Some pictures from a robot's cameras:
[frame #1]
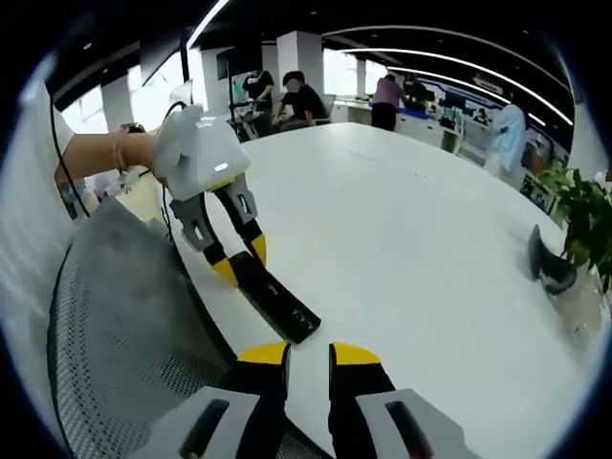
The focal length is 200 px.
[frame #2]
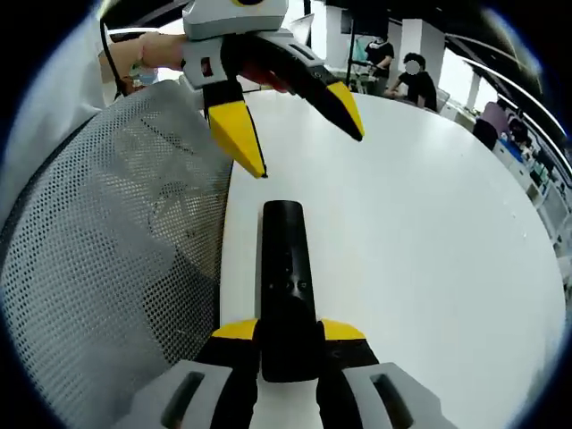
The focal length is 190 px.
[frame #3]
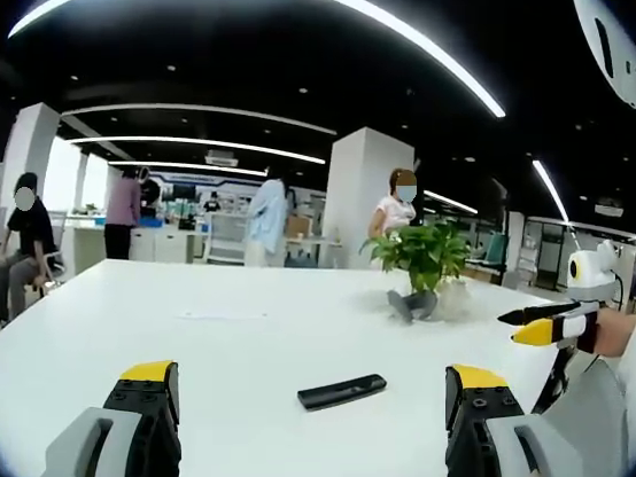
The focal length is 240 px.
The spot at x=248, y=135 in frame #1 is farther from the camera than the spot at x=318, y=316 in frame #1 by 1.738 meters.
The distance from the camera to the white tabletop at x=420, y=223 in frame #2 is 0.178 meters.
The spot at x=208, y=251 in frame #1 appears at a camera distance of 0.218 meters.
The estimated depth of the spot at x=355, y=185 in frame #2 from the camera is 0.215 meters.
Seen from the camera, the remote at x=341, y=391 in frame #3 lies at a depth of 0.321 meters.
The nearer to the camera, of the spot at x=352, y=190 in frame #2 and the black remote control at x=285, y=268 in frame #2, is the black remote control at x=285, y=268 in frame #2.
